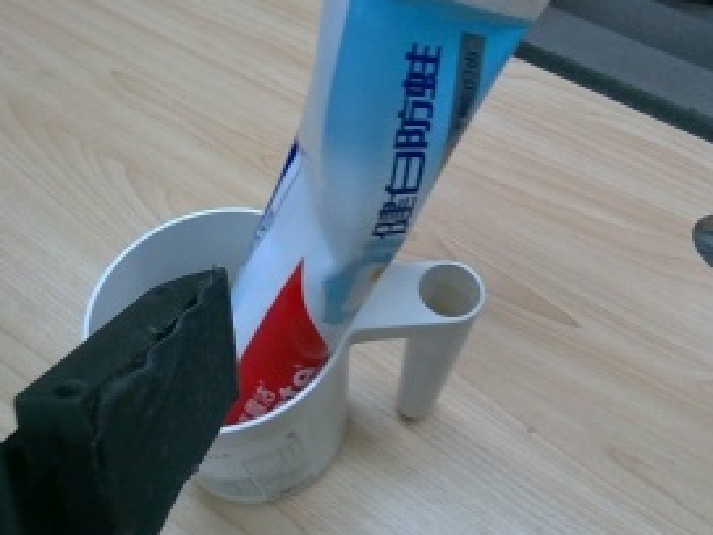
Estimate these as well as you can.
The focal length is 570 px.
Input: At which pixel can you see the cup, and how far away, in mm?
Output: [287, 449], 181 mm
Input: Find the depth of the point at [11, 355].
Output: The z-distance from the camera to the point at [11, 355] is 271 mm.
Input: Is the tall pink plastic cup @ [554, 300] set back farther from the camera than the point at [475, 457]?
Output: I can't see the tall pink plastic cup here.
Input: The point at [328, 232] nearer to the lens than the point at [66, 321]?
Output: yes
